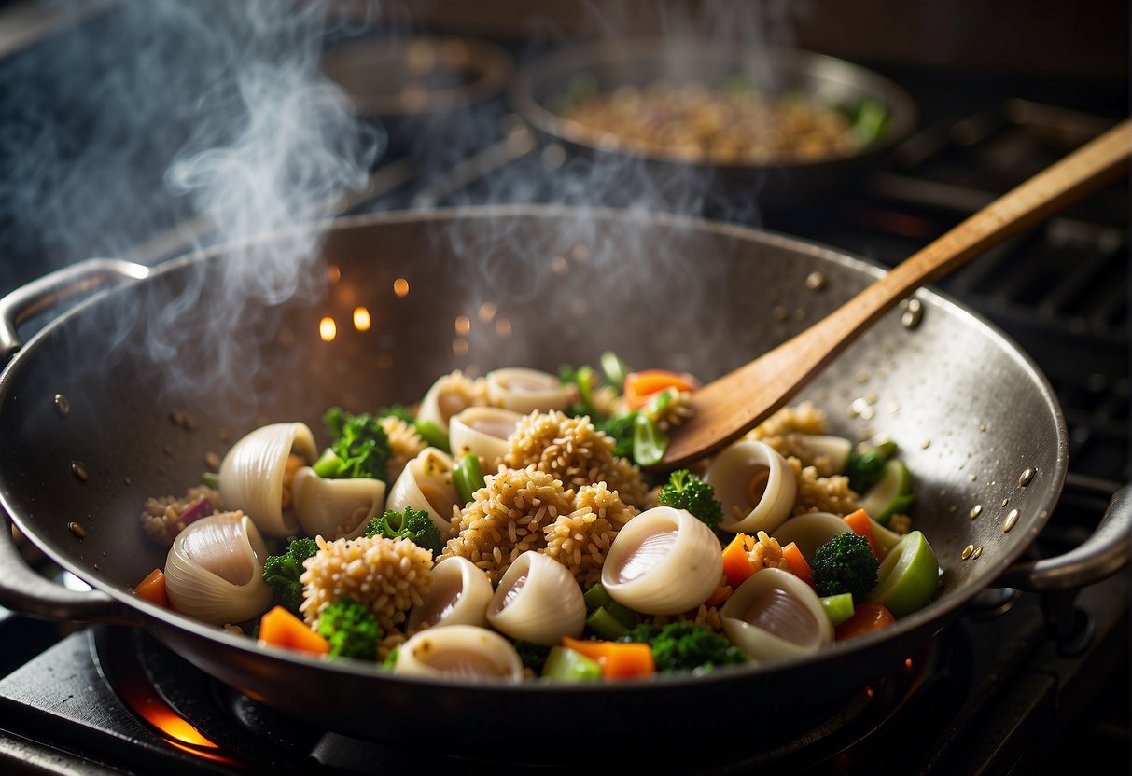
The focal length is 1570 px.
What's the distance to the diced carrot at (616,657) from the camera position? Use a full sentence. Seen from the camera, the diced carrot at (616,657) lies at a depth of 50 centimeters.
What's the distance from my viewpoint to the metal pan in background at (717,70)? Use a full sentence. The depth of the metal pan in background at (717,70) is 111 centimeters.
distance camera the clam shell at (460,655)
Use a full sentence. From the viewpoint of this photo, the clam shell at (460,655) is 50 centimeters away.
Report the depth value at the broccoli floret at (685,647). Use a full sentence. The broccoli floret at (685,647) appears at a camera distance of 50 centimeters.
